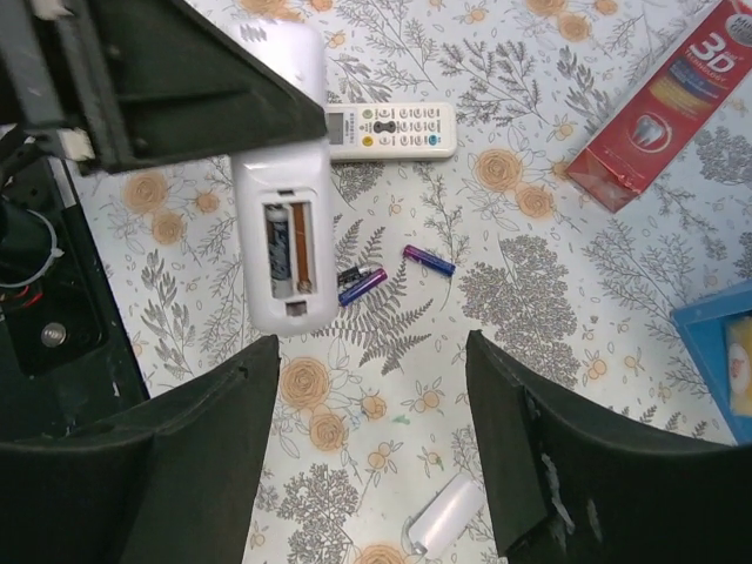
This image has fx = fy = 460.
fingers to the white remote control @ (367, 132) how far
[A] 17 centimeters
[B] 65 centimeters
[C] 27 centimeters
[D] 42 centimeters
C

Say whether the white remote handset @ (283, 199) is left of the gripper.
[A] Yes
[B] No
A

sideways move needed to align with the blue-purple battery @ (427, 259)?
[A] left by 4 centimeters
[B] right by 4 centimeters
B

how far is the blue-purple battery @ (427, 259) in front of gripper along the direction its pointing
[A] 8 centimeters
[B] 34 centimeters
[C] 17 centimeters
C

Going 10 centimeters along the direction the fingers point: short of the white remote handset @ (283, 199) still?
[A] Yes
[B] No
B

